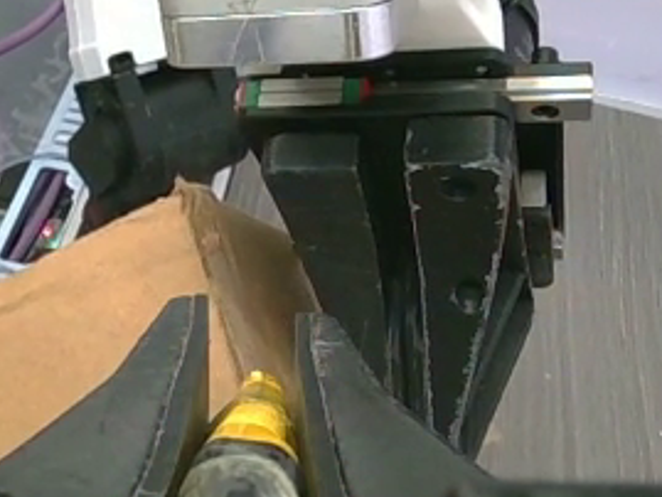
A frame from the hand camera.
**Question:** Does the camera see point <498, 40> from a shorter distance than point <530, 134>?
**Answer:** yes

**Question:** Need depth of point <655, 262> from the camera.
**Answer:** 67 cm

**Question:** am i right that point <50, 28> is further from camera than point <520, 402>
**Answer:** yes

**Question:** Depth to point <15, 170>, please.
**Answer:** 61 cm

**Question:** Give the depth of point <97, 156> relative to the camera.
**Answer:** 49 cm

